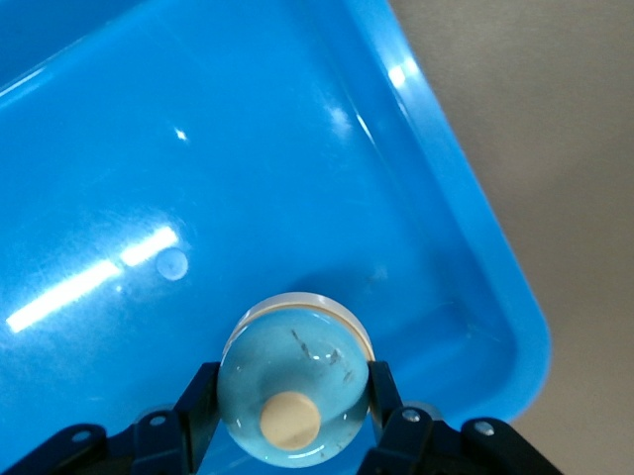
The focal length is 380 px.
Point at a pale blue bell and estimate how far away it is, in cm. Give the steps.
Position in the image: (297, 356)
Endpoints: (218, 381), (368, 378)
Size in pixels = √((368 - 218)² + (381 - 378)²) = 150 px
Physical size ≈ 5.5 cm
Distance from the camera = focal length × physical size / size in pixels = 380 × 5.5 / 150 = 13.9 cm
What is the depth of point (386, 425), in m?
0.11
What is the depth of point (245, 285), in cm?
19.0
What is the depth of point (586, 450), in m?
0.20
